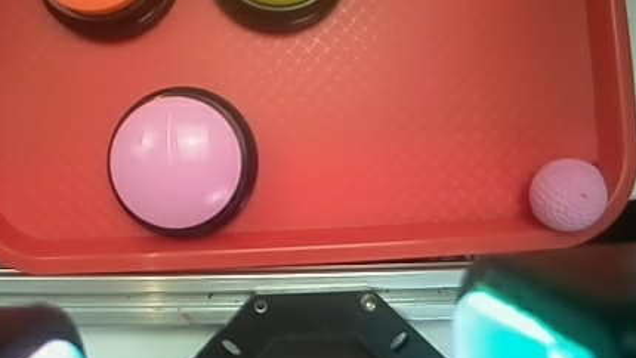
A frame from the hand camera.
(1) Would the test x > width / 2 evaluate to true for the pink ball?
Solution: yes
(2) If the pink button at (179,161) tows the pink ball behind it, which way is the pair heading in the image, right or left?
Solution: left
